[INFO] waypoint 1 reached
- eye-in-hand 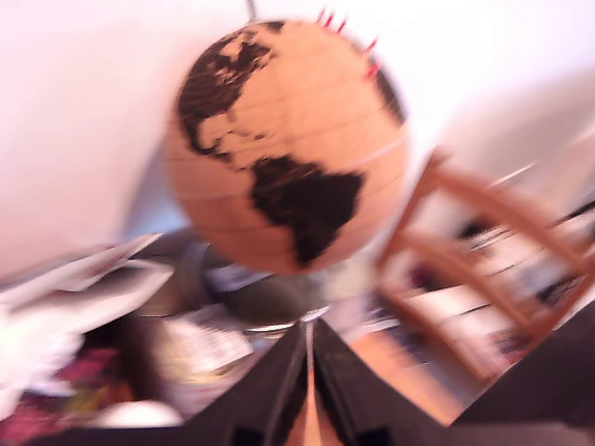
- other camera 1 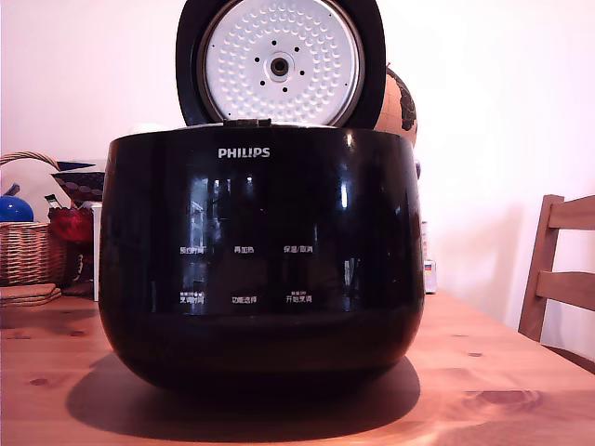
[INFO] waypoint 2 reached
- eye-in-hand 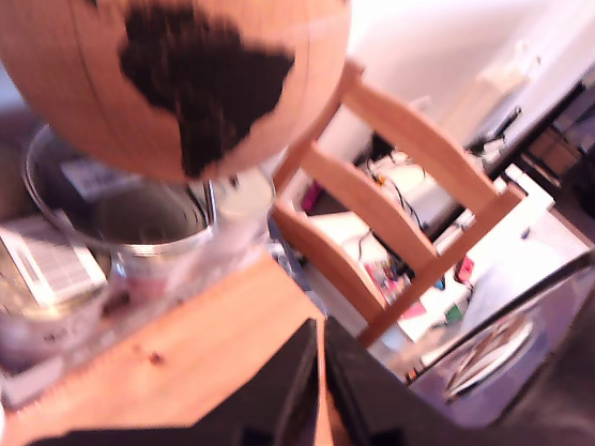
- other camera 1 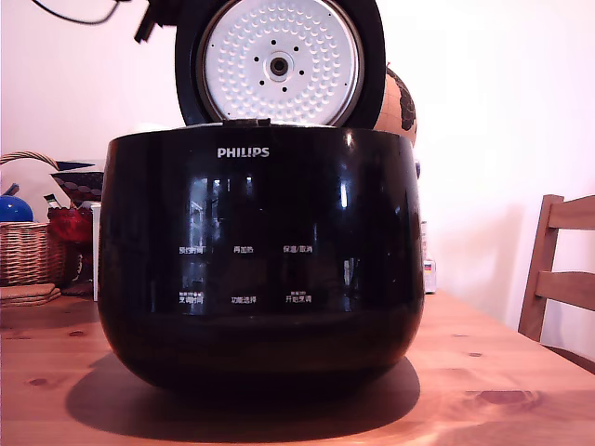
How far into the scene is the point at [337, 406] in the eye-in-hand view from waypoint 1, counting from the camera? 8.8 cm.
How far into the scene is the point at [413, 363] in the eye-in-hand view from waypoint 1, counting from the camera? Approximately 64.9 cm.
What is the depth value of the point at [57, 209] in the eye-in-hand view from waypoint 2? It's roughly 41.4 cm from the lens.
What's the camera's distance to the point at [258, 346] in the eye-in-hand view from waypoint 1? That's 50.0 cm.
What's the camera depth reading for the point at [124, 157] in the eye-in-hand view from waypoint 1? 48.6 cm from the camera.
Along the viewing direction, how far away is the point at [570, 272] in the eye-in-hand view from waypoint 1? Maybe 72.8 cm.
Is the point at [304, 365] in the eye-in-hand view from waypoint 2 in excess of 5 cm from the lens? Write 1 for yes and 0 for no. 1
